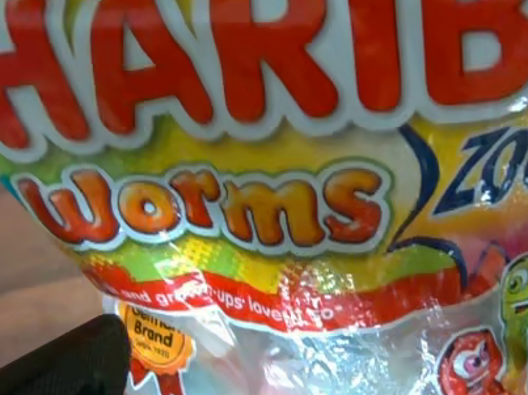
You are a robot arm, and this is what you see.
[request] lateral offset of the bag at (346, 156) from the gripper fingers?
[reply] Right by 0.003 m
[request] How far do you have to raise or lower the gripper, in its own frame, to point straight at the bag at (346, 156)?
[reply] Up by 0.050 m
